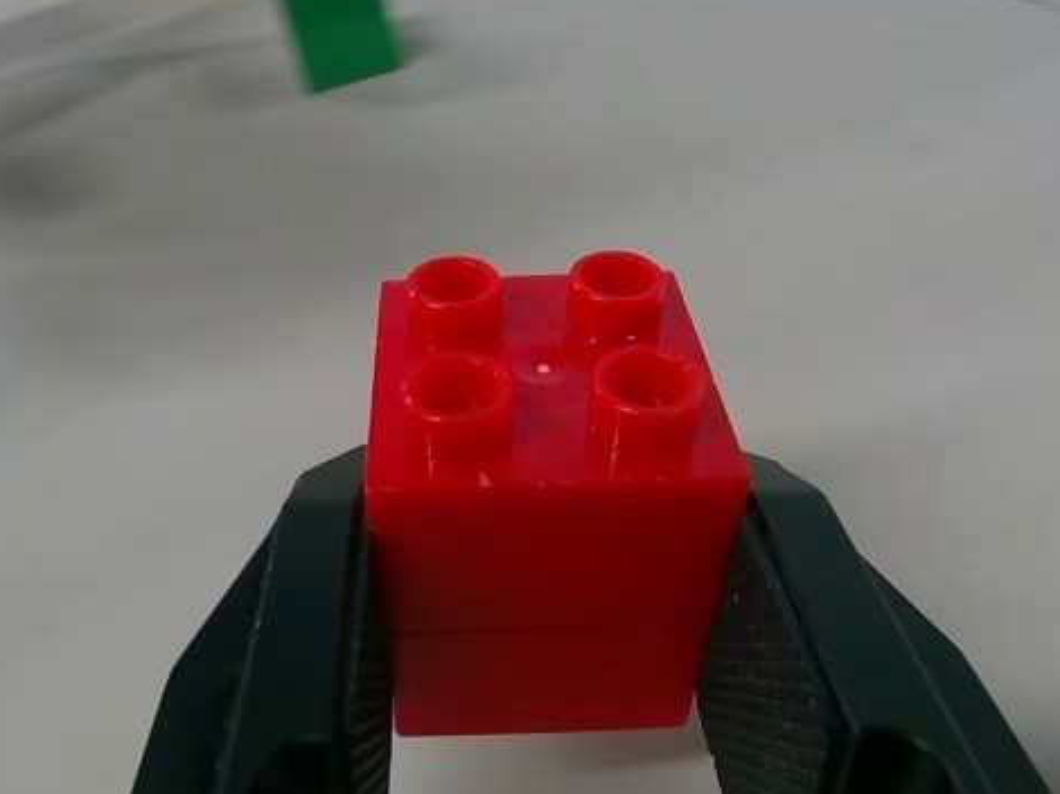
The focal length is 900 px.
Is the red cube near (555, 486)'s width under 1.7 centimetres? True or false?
false
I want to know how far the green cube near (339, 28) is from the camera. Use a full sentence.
The scene depth at the green cube near (339, 28) is 25.8 centimetres.
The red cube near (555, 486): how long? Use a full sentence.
The longest visible dimension of the red cube near (555, 486) is 4.4 centimetres.
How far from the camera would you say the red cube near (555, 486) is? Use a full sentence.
In camera coordinates, the red cube near (555, 486) has a depth of 7.0 centimetres.
